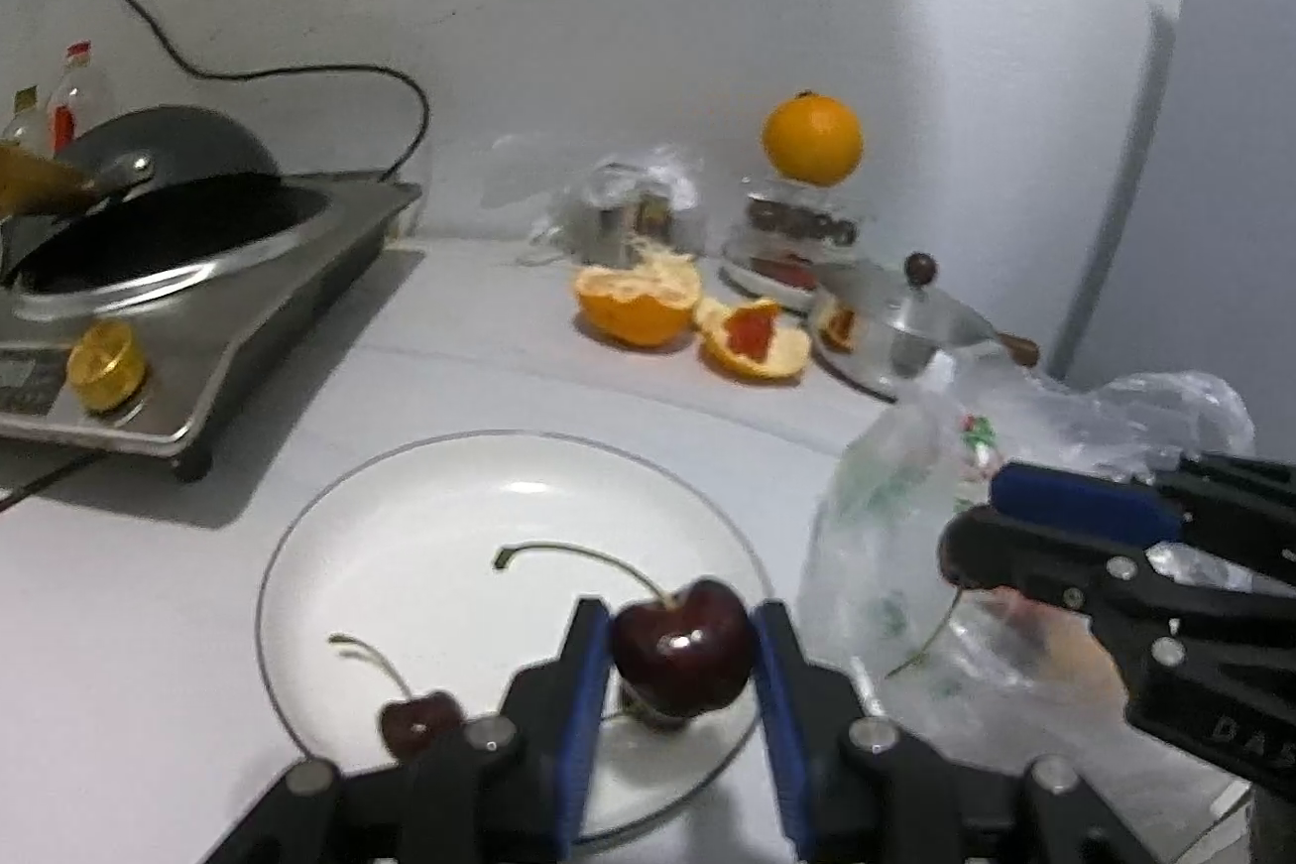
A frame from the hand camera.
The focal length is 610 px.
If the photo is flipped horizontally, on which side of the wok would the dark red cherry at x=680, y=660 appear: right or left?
left
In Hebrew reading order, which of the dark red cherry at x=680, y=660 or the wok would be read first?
the dark red cherry
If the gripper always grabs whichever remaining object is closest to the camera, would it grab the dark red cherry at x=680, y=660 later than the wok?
no
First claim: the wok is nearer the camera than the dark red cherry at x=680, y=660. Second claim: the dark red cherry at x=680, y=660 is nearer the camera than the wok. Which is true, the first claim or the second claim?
the second claim
